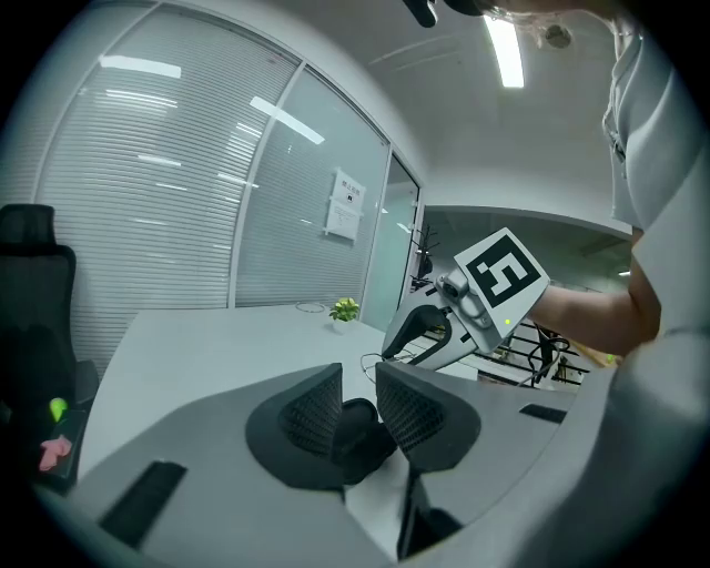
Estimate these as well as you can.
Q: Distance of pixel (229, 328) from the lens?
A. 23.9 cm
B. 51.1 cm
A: B. 51.1 cm
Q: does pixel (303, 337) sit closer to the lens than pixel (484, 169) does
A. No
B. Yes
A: B. Yes
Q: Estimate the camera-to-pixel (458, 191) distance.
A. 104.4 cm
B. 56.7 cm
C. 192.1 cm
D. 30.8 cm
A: C. 192.1 cm
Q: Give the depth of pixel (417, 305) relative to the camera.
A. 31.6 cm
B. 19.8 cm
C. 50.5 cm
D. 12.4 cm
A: B. 19.8 cm
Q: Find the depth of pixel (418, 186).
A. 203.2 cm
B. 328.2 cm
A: A. 203.2 cm
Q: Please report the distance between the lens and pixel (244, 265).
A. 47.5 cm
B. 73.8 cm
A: B. 73.8 cm
